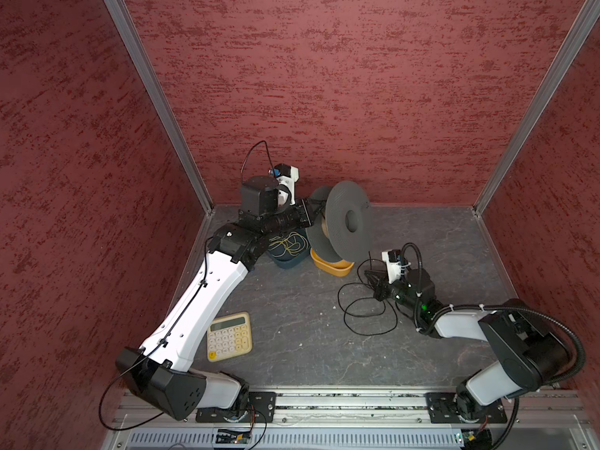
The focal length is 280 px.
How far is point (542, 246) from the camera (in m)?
0.908
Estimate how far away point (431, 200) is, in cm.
124.6
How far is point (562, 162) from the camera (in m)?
0.830
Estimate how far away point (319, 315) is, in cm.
92.9
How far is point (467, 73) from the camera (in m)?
0.838
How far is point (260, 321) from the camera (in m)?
0.919
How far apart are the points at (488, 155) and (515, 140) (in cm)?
9.9
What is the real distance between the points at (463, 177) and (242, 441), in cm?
115.7
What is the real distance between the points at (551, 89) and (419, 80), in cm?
40.2
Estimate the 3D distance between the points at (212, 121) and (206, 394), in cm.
82.7
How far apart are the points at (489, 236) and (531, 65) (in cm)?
63.3
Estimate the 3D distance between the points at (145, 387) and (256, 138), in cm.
81.5
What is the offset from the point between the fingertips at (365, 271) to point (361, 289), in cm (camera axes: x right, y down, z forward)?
-0.2, 7.8, 10.0
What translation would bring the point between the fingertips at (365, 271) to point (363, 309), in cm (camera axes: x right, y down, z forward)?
-0.1, 13.3, 5.6
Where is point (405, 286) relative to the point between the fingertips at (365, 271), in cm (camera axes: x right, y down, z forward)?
8.8, 2.0, -14.9
